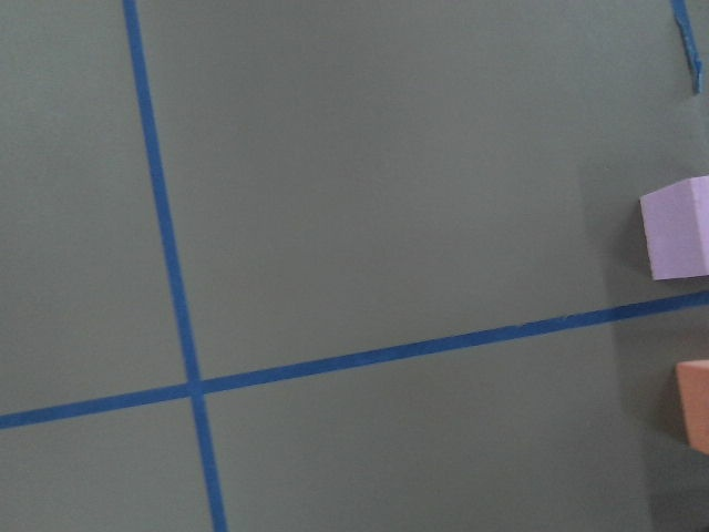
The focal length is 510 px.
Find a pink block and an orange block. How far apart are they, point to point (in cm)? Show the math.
Pink block: pixel (676, 211), depth ≈ 32.2 cm
Orange block: pixel (692, 374), depth ≈ 34.5 cm
Offset in the image plane ≈ 11.0 cm
Depth offset = 34.5 − 32.2 = 2.3 cm
Total distance = √(offset in the image plane² + depth offset²) = √(11.0² + 2.3²) = 11.2 cm
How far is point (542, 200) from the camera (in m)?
0.36
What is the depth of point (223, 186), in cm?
36.5
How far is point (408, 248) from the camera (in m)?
0.36
